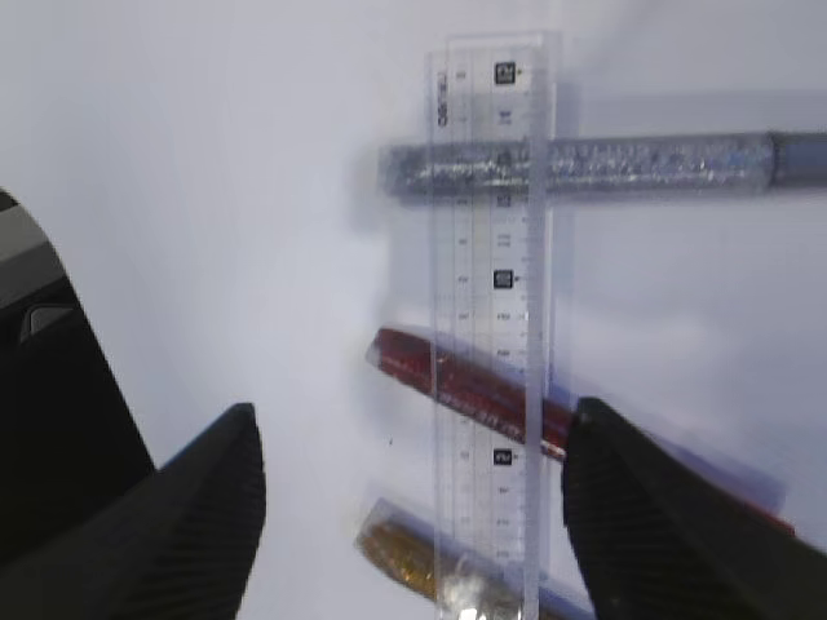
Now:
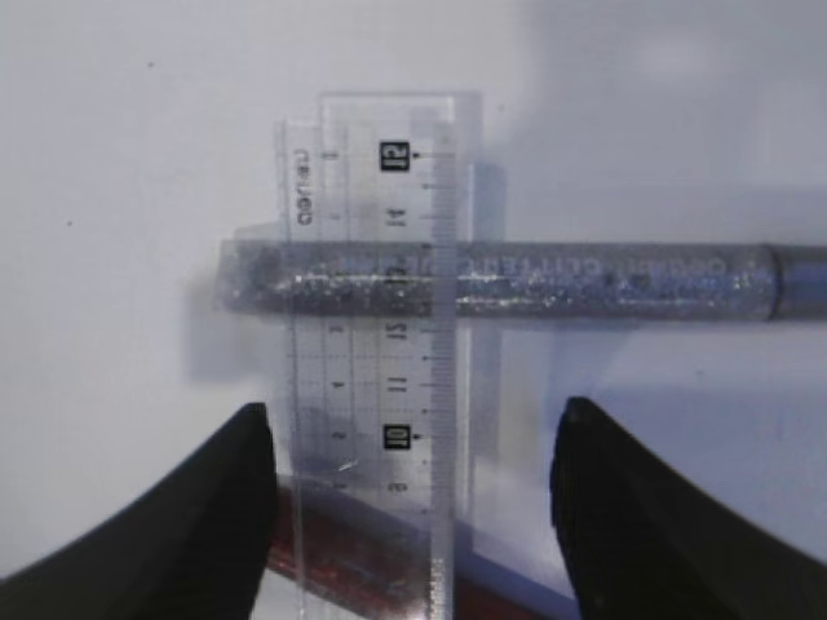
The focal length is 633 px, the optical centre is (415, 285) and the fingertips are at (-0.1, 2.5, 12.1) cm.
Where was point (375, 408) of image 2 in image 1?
[488, 258]
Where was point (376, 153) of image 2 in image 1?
[492, 71]
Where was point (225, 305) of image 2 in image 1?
[384, 191]
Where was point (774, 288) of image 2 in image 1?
[773, 161]
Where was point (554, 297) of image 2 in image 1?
[615, 175]
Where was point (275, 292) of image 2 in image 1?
[420, 178]
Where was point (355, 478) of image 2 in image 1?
[474, 310]
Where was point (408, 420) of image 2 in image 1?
[511, 266]
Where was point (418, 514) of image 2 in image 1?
[517, 335]
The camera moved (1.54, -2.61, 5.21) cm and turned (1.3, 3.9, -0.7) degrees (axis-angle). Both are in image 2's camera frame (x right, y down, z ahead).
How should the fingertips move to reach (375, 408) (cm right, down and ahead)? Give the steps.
Same point in image 1: (488, 258)
Lens distortion: small
Corrected for the turn = (488, 258) rotated by (-1.3, -3.9, 0.7) degrees = (445, 273)
Parallax in y = 273 - 408 = -135 px
Pixels from centre = 273 - 285 = -12 px
Depth = (focal length × move down - pixels from centre × move ahead) / parallax = (633 × (-2.61) - (-12) × 5.21) / (-135) = (-1652.13 - (-62.52)) / (-135) = -1589.61 / (-135) = 11.8 cm
Right of the camera = (x - centre x) × depth / focal length = (375 - 415) × 11.8 / 633 = -0.7 cm
Down from the camera = (y - centre y) × depth / focal length = (408 - 285) × 11.8 / 633 = 2.3 cm
Offset = (right, down, depth) - fingertips = (-0.7, 2.3, 11.8) - (-0.1, 2.5, 12.1) = (-0.6, -0.2, -0.3) cm
Is that point where the fingertips would close? yes
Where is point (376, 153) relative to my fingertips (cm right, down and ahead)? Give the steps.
Same point in image 1: (492, 71)
Lens distortion: small
Corrected for the turn = (492, 71) rotated by (-1.3, -3.9, 0.7) degrees = (451, 89)
Parallax in x = 451 - 376 = 75 px
Pixels from centre = 451 - 415 = 36 px
Depth = (focal length × move right - pixels from centre × move ahead) / parallax = (633 × 1.54 - 36 × 5.21) / 75 = (974.82 - 187.56) / 75 = 787.26 / 75 = 10.5 cm
Right of the camera = (x - centre x) × depth / focal length = (376 - 415) × 10.5 / 633 = -0.6 cm
Down from the camera = (y - centre y) × depth / focal length = (153 - 285) × 10.5 / 633 = -2.2 cm
Offset = (right, down, depth) - fingertips = (-0.6, -2.2, 10.5) - (-0.1, 2.5, 12.1) = (-0.5, -4.7, -1.6) cm
Is that point where the fingertips would close? no
